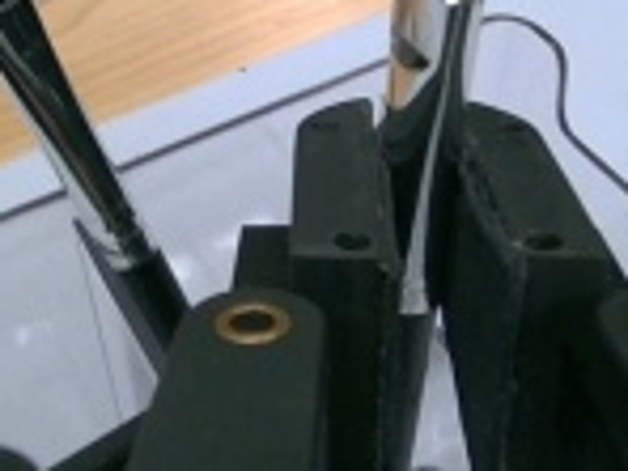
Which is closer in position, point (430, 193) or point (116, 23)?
point (430, 193)

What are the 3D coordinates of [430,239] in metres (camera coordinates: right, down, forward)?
(0.012, 0.000, 0.098)

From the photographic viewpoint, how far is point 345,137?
0.10m

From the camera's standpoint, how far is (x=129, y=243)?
113mm

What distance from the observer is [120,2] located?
351 millimetres

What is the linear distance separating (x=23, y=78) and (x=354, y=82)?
19.2 centimetres

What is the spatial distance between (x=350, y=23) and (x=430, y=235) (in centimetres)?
26.2

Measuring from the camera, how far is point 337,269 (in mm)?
80

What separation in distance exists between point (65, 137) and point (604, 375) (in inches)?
2.35

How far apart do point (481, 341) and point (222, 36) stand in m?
0.27

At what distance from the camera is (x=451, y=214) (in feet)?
0.32

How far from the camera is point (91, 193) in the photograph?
106 mm

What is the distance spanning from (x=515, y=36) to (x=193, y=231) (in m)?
0.14

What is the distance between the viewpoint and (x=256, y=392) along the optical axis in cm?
6.4

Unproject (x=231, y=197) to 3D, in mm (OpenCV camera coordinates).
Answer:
(-23, -11, 259)

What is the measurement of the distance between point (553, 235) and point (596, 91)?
0.23m

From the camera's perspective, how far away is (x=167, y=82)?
1.059 feet

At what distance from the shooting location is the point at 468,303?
9.0cm

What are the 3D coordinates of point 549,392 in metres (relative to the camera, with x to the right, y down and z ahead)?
(0.020, 0.013, 0.082)
